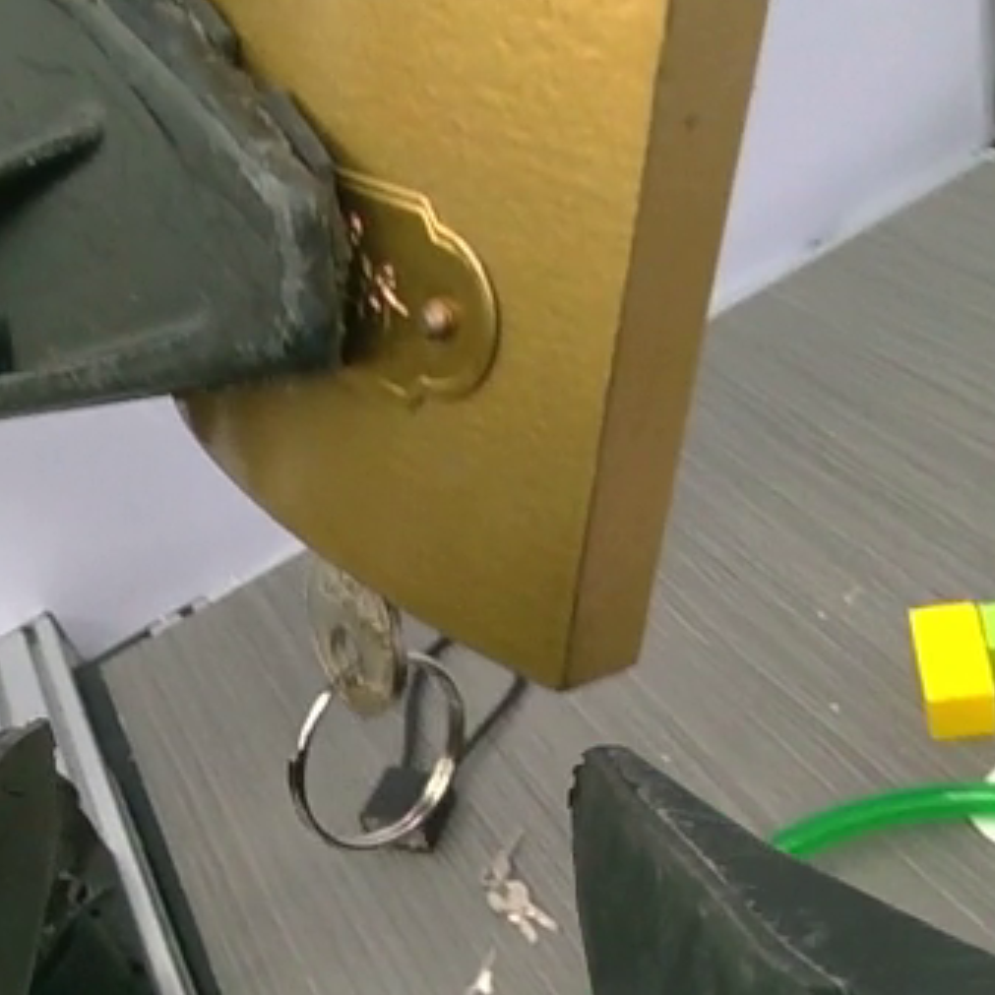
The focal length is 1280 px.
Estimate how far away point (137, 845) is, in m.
0.63
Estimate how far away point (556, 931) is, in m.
0.51
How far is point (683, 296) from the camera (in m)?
0.08
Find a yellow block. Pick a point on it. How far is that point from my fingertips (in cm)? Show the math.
Where the fingertips would meet: at (299, 766), depth ≈ 14.9 cm
Yellow block: at (949, 639), depth ≈ 50.9 cm
Ahead = object depth - fingertip depth = 50.9 - 14.9 = 36.0 cm
Right of the fingertips ≈ 25.2 cm
Down from the fingertips ≈ -1.0 cm
Straight-line distance = √(ahead² + right² + down²) = √(36.0² + 25.2² + (-1.0)²) = 44.0 cm
